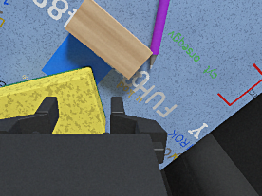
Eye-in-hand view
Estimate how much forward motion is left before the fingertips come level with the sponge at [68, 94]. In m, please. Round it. 0.06
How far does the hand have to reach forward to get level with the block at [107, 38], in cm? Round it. 7
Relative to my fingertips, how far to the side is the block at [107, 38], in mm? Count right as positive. 16
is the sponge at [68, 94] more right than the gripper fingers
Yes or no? no
